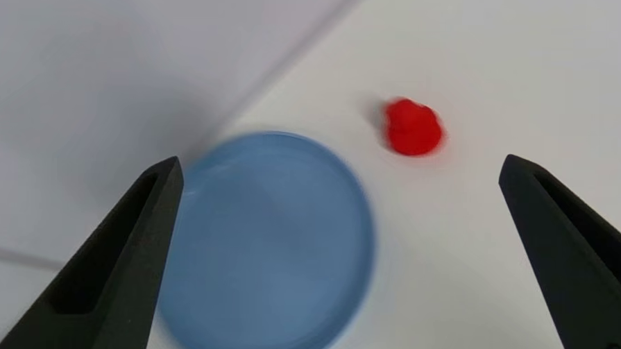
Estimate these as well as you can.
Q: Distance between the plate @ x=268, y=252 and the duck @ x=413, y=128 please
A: 15.9 centimetres.
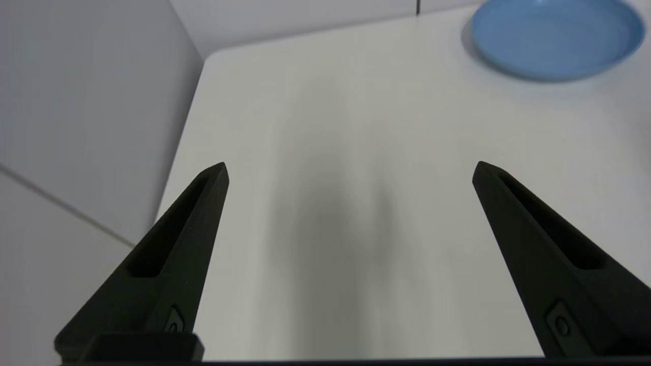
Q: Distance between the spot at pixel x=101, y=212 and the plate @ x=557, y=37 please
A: 60.8 centimetres.
